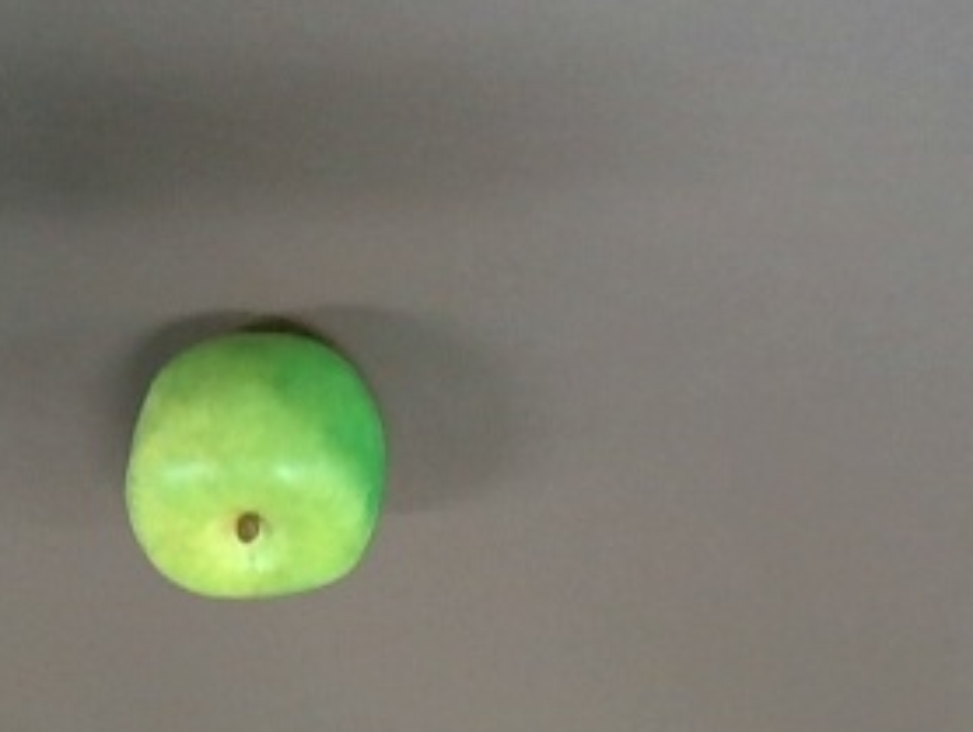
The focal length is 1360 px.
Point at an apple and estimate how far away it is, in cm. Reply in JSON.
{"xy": [257, 460], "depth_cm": 38.4}
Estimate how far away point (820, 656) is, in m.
0.518
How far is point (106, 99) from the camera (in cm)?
39.1
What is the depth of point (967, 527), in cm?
48.4
